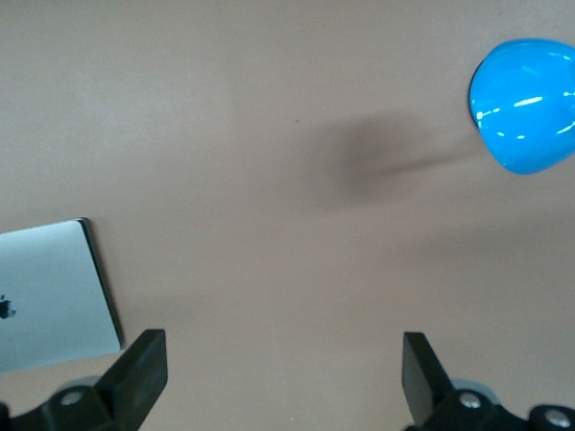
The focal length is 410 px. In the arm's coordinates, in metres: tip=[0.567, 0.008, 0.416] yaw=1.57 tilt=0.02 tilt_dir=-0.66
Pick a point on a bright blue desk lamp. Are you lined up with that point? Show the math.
Bright blue desk lamp: at (543, 95)
Where the gripper would land: (308, 195)
Offset right in the picture ≈ 0.192 m
Offset up in the picture ≈ 0.114 m
Picture right, in the arm's axes = (cos(yaw), sin(yaw)) = (cos(1.57), sin(1.57)) = (0.001, 1.000)
Picture up, in the arm's axes = (-sin(yaw), cos(yaw)) = (-1.000, 0.001)
Move = offset right × picture right + offset up × picture up = 0.192 × (0.001, 1.000) + 0.114 × (-1.000, 0.001) = (-0.114, 0.192) m
New position = tip + move = (0.567, 0.008) + (-0.114, 0.192) = (0.453, 0.200) m
Distance to move = √((-0.114)² + 0.192²) = 0.223 m
Lined up (within 0.02 m)? 0.223 ≥ 0.02, so no
